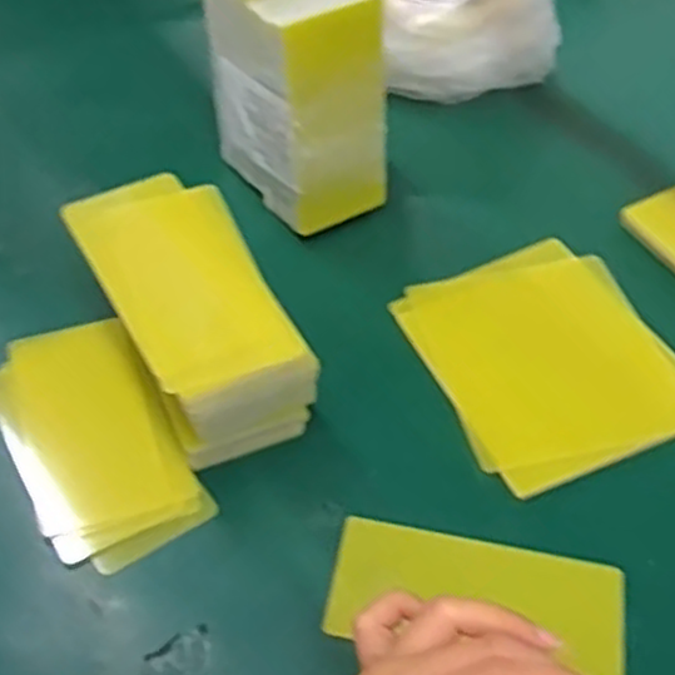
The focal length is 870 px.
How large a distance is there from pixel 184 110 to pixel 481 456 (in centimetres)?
36.9

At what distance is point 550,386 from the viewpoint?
0.51 metres

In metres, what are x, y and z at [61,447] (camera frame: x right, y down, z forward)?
(-0.152, 0.061, 0.470)

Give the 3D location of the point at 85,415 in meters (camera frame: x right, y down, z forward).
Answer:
(-0.142, 0.044, 0.483)

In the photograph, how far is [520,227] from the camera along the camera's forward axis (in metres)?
0.61

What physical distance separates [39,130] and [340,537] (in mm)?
405

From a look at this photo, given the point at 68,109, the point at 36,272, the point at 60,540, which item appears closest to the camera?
the point at 60,540

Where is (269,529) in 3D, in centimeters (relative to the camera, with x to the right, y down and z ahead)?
(-3.6, 10.1, 44.9)

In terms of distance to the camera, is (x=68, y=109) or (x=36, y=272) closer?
(x=36, y=272)

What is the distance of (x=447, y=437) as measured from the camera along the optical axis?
491mm

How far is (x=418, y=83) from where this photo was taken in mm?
677

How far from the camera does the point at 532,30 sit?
67.5cm

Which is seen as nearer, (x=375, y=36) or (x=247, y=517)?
(x=247, y=517)

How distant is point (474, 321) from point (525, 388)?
5.8 centimetres

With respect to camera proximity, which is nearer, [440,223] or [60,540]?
[60,540]

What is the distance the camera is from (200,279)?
1.517 ft

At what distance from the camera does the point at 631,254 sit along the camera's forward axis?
1.962 ft

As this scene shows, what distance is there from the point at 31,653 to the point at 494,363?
0.990ft

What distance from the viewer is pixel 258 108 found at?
56.5 cm

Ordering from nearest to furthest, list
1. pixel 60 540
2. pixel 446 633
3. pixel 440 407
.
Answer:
pixel 446 633 < pixel 60 540 < pixel 440 407

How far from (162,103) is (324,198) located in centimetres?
19.1

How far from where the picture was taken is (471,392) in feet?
1.68

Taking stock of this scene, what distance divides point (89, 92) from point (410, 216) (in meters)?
0.28
